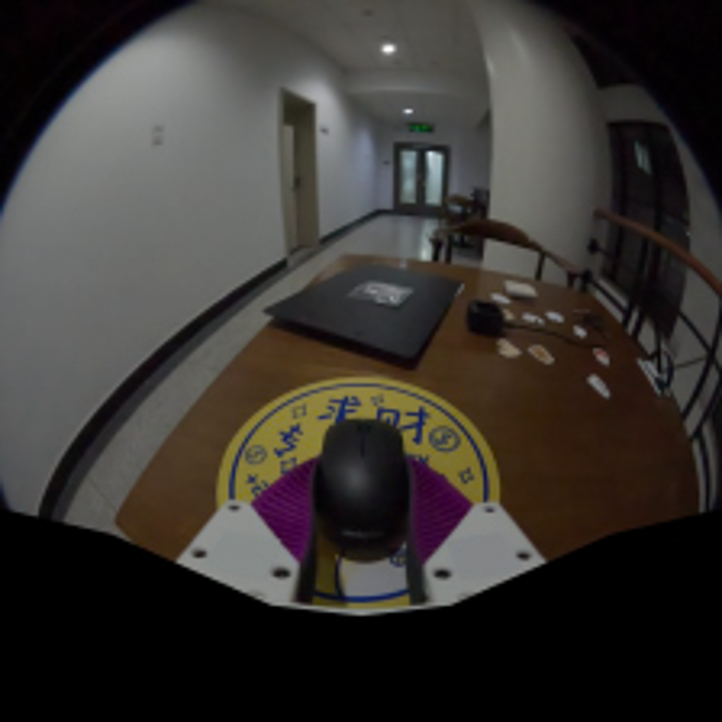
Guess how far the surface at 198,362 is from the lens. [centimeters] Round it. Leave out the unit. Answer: 154
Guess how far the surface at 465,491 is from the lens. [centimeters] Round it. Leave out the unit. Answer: 18
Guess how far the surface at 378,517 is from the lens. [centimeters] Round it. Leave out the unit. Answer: 11
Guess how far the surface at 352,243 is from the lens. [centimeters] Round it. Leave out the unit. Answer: 386
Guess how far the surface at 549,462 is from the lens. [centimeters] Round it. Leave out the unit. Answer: 20
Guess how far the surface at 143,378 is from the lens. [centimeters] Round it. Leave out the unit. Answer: 131
